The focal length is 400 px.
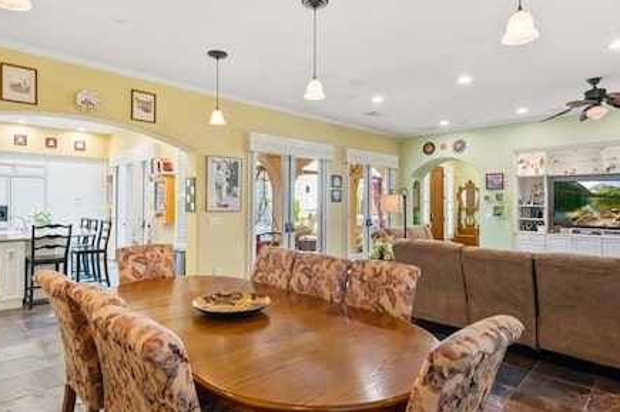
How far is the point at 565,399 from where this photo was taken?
2.80m

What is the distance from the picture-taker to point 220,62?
168 inches

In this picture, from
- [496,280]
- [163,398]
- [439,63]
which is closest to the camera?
[163,398]

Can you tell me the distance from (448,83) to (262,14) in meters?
2.81

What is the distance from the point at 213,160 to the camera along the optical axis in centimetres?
538

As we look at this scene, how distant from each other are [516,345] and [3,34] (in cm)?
552

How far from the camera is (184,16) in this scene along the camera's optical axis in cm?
320

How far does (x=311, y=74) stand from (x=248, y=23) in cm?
145

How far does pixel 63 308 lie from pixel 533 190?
25.1 feet

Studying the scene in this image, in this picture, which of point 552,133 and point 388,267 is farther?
point 552,133

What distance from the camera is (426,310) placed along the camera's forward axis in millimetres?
4090

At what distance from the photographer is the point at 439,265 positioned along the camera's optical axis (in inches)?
153

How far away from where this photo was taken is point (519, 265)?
3.36 m

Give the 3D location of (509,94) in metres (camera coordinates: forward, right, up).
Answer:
(5.52, 2.75, 1.54)

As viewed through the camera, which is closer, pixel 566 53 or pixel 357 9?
pixel 357 9

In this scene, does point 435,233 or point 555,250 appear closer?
point 555,250

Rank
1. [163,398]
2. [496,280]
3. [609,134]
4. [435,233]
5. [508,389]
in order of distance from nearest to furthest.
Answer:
[163,398]
[508,389]
[496,280]
[609,134]
[435,233]

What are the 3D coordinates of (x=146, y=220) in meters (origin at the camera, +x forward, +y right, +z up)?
(7.16, -2.96, -0.25)

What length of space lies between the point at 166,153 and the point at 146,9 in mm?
3843

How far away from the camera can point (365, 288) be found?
2.46 m

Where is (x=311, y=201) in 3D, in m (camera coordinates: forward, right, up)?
(7.06, 0.02, 0.08)

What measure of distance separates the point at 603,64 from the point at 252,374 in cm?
491

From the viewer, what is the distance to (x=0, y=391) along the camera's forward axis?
2.87m
